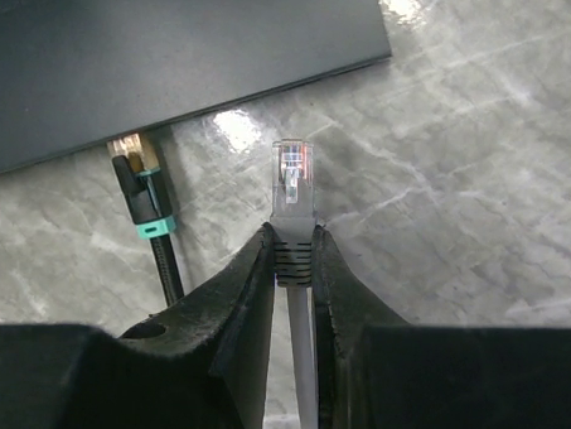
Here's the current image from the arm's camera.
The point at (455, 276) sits 6.6 inches from the camera.
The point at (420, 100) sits 6.1 inches from the camera.
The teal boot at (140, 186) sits 6.4 inches from the camera.
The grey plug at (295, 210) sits 5.6 inches from the camera.
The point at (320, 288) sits 3.9 inches from the camera.
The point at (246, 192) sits 6.8 inches from the camera.
